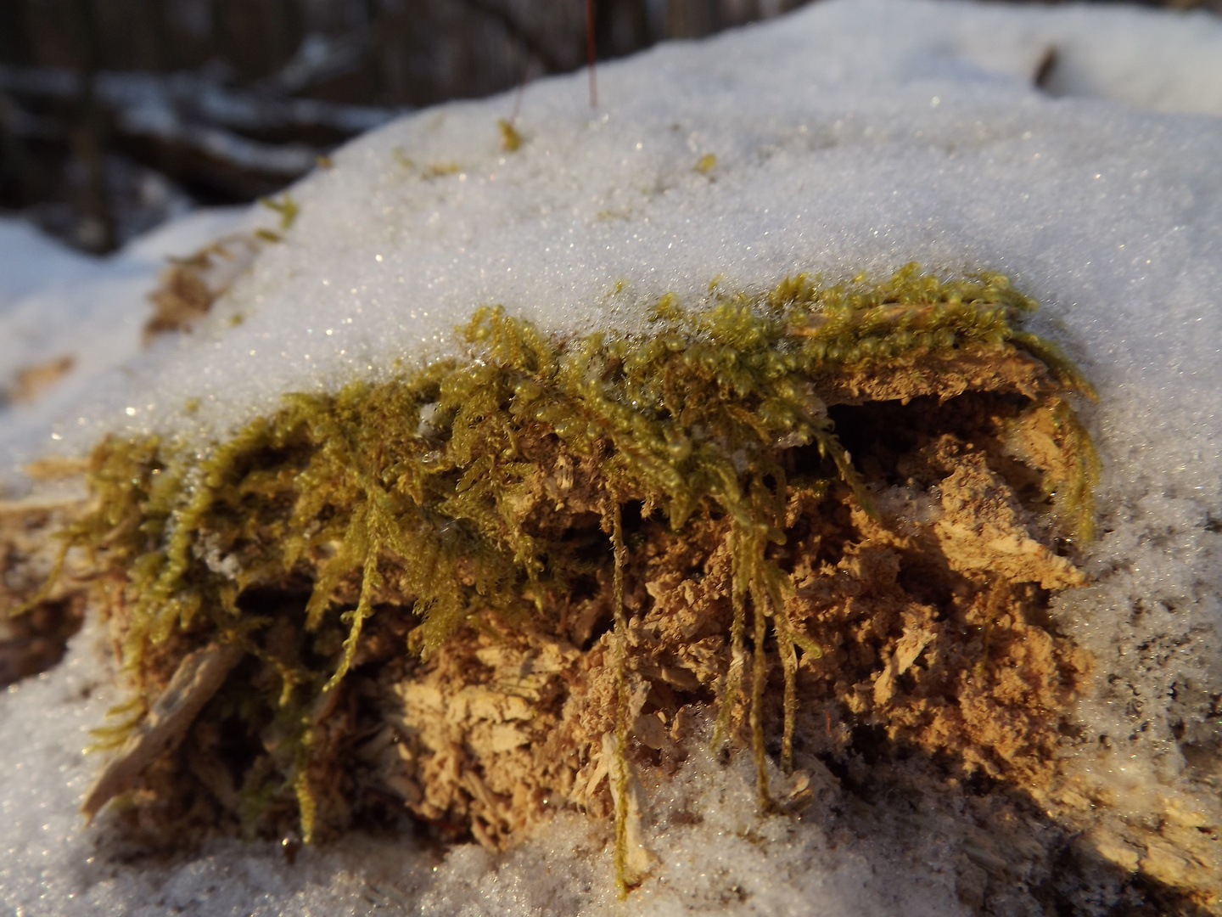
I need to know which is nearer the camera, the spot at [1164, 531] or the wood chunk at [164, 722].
spot at [1164, 531]

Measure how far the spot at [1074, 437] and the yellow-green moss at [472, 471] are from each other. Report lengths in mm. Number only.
75

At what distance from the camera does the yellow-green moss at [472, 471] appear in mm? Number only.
107

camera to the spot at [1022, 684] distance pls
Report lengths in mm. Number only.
102

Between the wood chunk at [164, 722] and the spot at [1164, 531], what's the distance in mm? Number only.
137

